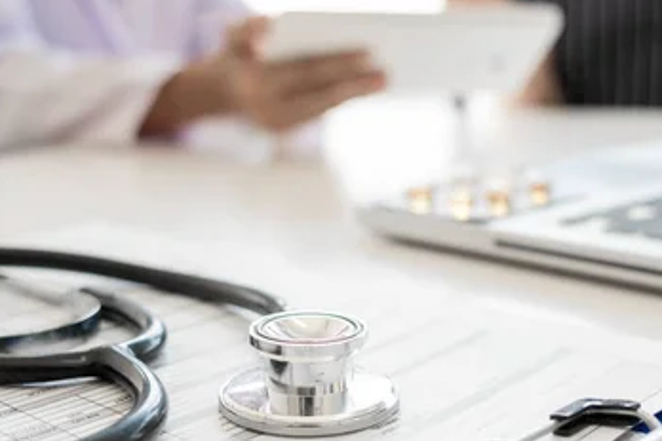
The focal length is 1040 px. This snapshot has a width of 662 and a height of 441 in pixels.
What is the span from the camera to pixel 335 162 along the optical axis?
889mm

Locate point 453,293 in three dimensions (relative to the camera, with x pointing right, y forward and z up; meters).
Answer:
(0.06, 0.48, -0.03)

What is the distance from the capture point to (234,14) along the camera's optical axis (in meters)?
1.33

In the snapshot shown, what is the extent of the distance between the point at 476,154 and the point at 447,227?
0.38m

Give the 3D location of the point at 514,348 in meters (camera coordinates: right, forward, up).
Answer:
(0.07, 0.37, -0.05)

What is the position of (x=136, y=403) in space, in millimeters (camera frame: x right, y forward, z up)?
(-55, 294, -52)

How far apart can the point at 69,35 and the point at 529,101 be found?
721 millimetres

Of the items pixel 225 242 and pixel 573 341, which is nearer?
pixel 573 341

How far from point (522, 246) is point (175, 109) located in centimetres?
54

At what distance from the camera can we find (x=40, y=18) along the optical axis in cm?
111

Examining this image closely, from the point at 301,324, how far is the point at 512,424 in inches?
2.7

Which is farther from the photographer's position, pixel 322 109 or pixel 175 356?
pixel 322 109

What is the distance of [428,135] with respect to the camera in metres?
1.05

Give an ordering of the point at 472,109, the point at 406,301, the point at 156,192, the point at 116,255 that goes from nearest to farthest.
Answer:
the point at 406,301, the point at 116,255, the point at 156,192, the point at 472,109

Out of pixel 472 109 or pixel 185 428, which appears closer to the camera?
pixel 185 428

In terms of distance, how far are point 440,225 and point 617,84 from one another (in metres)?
1.35

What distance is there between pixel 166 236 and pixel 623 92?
137cm

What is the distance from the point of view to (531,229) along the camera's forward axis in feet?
1.72

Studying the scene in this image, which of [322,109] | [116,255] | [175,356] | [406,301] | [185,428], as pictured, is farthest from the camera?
[322,109]

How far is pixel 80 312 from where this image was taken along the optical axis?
397 mm

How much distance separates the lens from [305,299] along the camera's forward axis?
1.49 ft

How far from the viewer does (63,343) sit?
370mm

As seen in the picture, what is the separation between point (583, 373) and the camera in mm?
345
